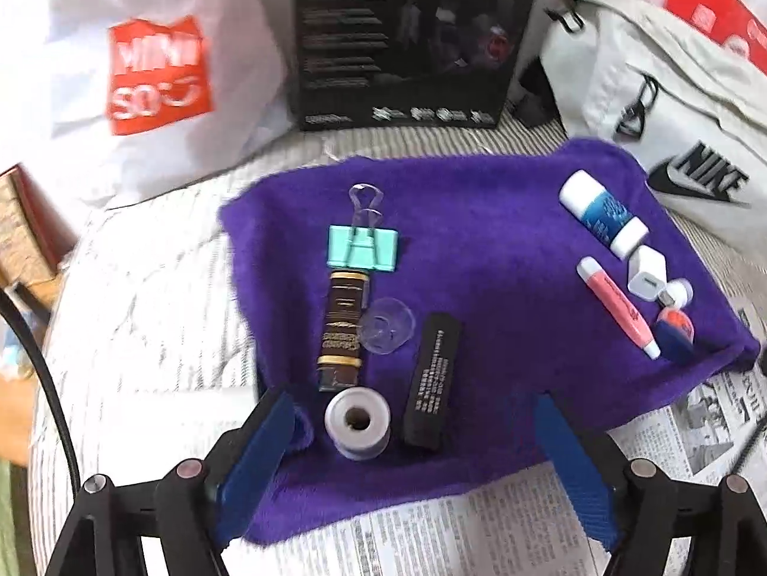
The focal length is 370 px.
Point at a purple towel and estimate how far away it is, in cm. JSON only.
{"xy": [479, 216], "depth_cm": 27.4}
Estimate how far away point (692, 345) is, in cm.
20.7
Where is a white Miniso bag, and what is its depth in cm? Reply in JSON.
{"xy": [153, 68], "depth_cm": 15.7}
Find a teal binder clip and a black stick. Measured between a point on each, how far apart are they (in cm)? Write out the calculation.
Teal binder clip: at (363, 246), depth ≈ 22.8 cm
Black stick: at (433, 380), depth ≈ 18.7 cm
Difference in the image plane ≈ 8.6 cm
Depth difference = 22.8 - 18.7 = 4.1 cm
Total distance = sqrt(difference in the image plane^2 + depth difference^2) = sqrt(8.6^2 + 4.1^2) = 9.5 cm
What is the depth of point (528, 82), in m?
0.386
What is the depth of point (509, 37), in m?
0.266
